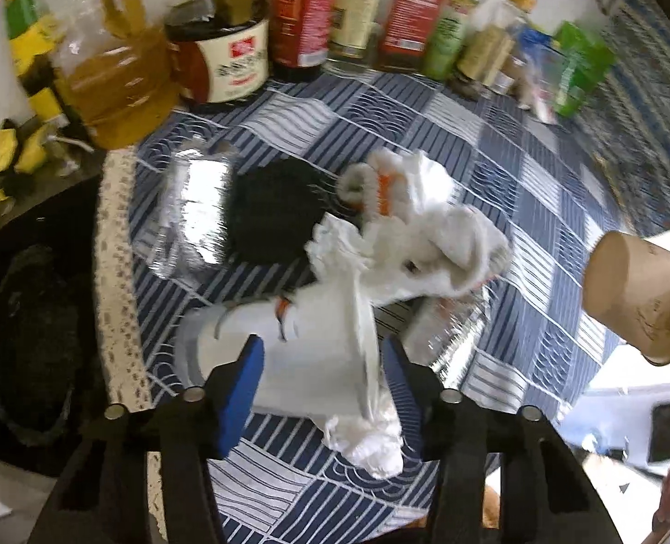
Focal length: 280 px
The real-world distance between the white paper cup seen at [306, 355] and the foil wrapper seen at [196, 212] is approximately 11.1 centimeters.
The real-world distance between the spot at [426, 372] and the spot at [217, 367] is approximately 7.2 centimeters.
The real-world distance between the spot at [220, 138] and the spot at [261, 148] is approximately 4.3 centimeters.
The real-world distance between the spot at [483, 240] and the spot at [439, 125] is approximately 23.6 centimeters.
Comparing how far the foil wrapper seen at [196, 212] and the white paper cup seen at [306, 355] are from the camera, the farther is the foil wrapper.
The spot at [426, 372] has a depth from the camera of 9.0 centimeters.
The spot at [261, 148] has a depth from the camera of 23.6 centimeters.
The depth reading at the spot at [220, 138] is 23.3 centimeters.
